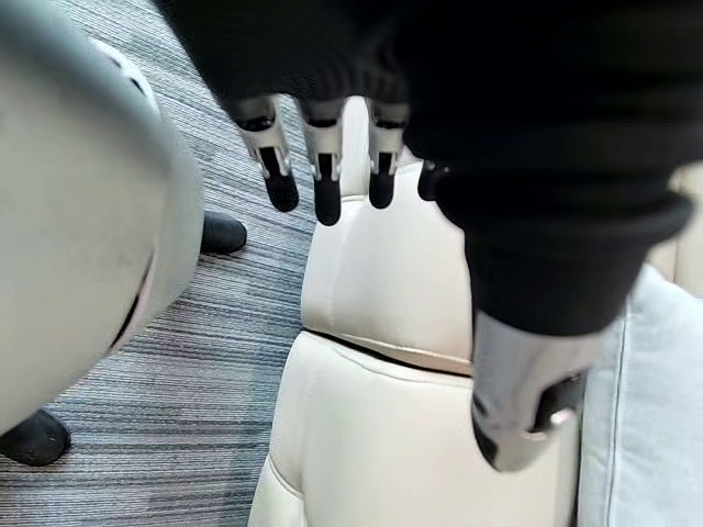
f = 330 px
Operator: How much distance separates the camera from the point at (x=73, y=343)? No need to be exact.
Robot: 142 millimetres
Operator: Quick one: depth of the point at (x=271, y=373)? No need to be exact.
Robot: 619 millimetres
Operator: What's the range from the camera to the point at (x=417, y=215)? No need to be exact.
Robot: 327 millimetres
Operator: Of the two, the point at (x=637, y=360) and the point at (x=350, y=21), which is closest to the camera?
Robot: the point at (x=350, y=21)
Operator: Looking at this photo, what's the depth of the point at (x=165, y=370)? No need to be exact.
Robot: 536 millimetres
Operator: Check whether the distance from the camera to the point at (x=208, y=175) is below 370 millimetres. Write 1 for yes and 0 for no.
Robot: 0
